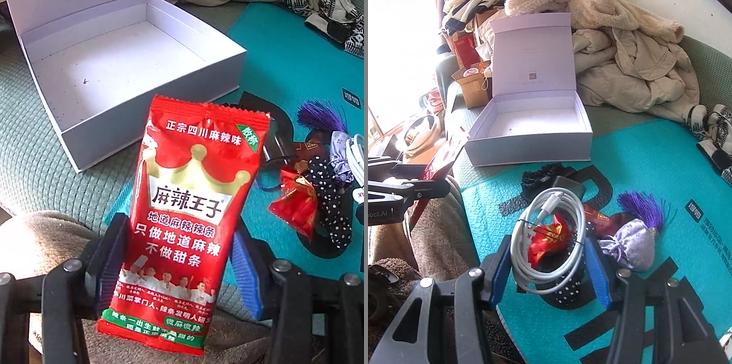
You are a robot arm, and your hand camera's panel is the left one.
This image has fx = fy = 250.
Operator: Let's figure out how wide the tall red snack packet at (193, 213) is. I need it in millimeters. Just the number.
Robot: 47
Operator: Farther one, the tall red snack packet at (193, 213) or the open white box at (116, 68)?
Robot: open white box
